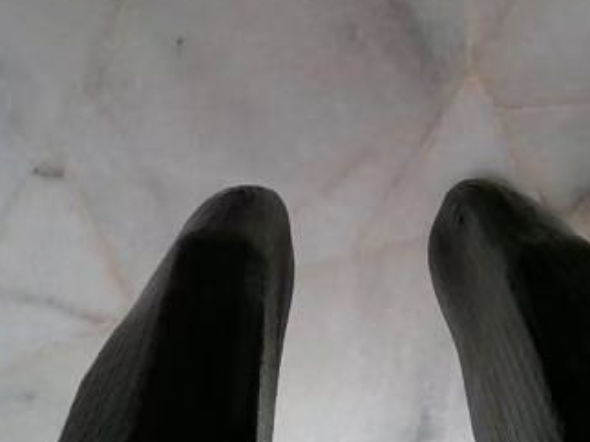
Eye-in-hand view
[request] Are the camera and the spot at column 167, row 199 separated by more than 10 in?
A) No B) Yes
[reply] B
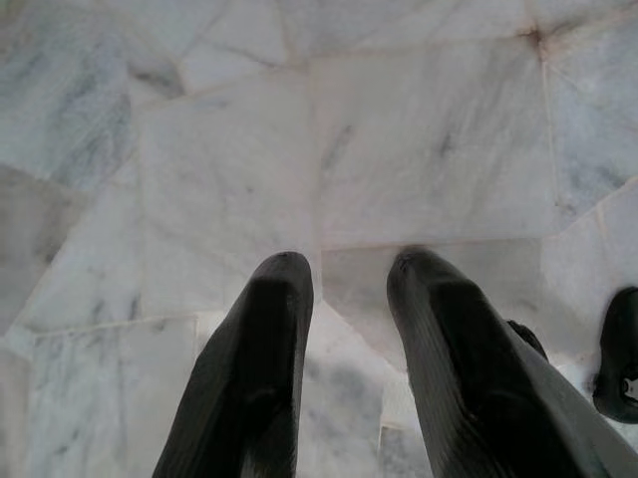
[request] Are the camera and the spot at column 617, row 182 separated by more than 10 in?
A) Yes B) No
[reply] A
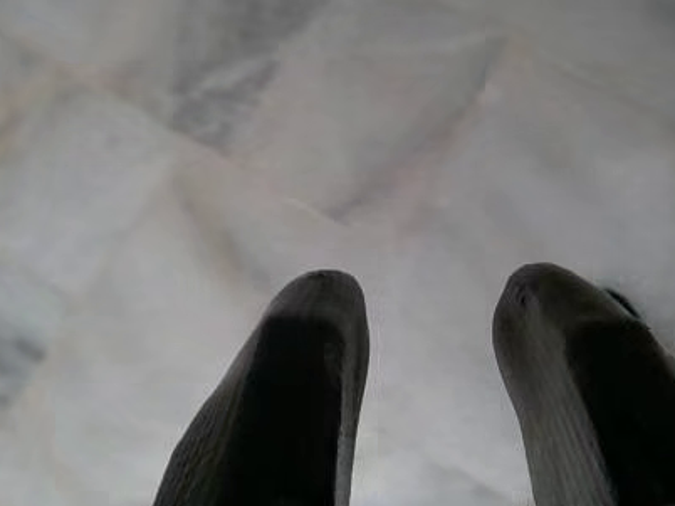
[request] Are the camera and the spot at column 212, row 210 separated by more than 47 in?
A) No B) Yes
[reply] A
